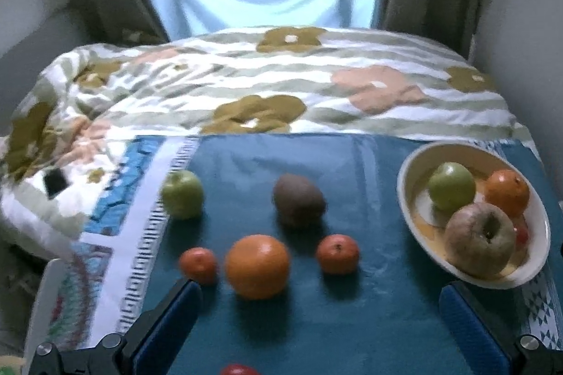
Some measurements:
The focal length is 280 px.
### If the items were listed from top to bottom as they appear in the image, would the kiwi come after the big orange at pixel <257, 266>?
No

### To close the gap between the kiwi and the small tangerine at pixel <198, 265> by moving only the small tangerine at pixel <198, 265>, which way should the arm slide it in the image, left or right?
Right

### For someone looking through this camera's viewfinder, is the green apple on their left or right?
Left

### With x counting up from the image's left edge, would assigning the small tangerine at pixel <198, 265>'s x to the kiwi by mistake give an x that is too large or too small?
Too small

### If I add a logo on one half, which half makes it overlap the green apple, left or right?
Left

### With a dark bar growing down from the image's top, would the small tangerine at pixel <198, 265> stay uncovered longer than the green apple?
Yes

